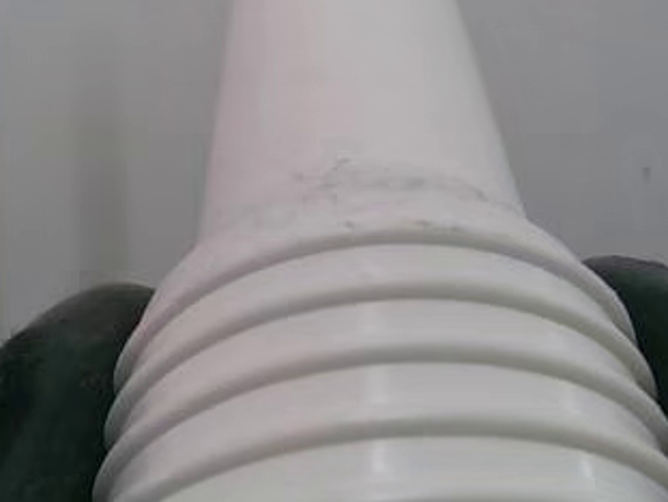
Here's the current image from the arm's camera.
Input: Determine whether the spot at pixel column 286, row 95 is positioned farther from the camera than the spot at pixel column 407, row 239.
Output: Yep
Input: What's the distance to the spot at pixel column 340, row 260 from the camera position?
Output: 6.3 centimeters
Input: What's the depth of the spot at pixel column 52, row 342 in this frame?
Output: 7.2 centimeters
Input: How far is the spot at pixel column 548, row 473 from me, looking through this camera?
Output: 5.7 centimeters
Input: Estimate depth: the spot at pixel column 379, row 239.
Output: 6.4 centimeters
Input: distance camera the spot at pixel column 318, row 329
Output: 5.9 centimeters
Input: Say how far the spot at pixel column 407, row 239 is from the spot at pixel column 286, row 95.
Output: 2.8 centimeters
